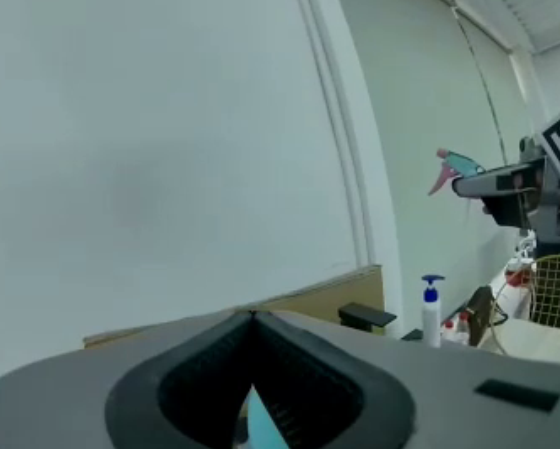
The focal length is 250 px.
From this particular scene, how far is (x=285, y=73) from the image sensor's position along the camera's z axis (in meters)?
0.541

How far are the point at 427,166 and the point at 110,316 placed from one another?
1.242 metres

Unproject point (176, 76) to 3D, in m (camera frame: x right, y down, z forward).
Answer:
(-0.203, -0.291, 0.421)

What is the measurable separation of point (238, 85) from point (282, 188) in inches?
9.57

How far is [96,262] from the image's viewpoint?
370 mm

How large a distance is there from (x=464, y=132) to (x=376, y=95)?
0.799 meters

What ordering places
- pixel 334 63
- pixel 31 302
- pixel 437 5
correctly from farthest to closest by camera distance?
pixel 437 5 → pixel 334 63 → pixel 31 302

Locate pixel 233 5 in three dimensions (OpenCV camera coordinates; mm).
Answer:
(-101, -528, 473)

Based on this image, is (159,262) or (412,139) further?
(412,139)

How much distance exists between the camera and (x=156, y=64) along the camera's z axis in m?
0.401

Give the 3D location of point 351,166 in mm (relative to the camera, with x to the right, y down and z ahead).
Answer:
(179, -140, 610)

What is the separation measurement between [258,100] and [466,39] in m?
2.257

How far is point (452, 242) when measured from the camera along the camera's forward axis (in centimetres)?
115.7

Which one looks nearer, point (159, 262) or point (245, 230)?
point (159, 262)

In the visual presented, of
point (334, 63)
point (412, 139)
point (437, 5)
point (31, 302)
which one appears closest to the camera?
point (31, 302)

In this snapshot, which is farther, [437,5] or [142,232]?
[437,5]

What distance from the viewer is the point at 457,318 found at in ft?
3.061

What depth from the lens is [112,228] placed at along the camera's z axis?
380 mm

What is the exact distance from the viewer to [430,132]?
1.093 m

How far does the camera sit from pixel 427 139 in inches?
42.28

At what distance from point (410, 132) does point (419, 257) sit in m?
0.527

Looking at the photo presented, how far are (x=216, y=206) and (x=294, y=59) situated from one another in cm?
41.9

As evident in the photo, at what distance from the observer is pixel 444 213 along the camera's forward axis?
1.116 m
